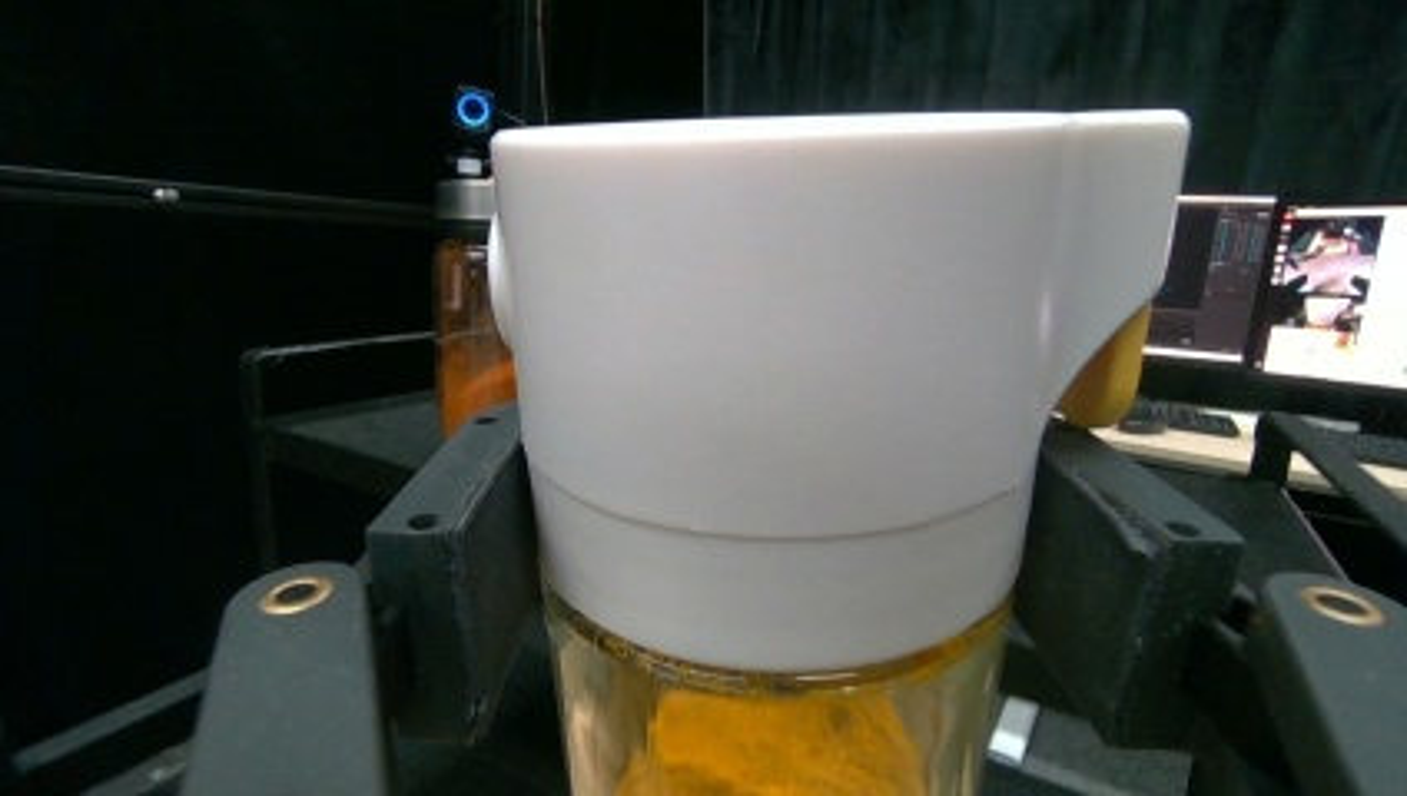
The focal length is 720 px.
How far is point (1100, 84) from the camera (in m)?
2.34
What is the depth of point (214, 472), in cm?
101.7
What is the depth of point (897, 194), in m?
0.06
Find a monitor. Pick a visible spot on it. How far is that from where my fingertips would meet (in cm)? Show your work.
Where the fingertips would meet: pixel (759, 439), depth ~ 11.2 cm
Monitor: pixel (1202, 303), depth ~ 152.7 cm
Ahead = object depth - fingertip depth = 152.7 - 11.2 = 141.5 cm
Right of the fingertips ~ 105.8 cm
Down from the fingertips ~ -20.7 cm
Total distance = sqrt(ahead**2 + right**2 + down**2) = sqrt(141.5**2 + 105.8**2 + (-20.7)**2) = 177.9 cm
